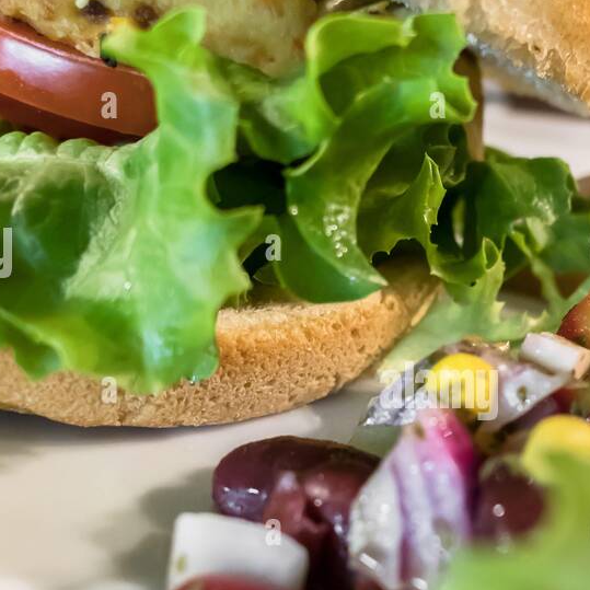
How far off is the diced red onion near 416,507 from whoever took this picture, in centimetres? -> 16 cm
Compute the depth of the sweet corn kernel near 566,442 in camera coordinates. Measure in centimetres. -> 16 cm
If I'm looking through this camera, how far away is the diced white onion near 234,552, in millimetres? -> 164 mm
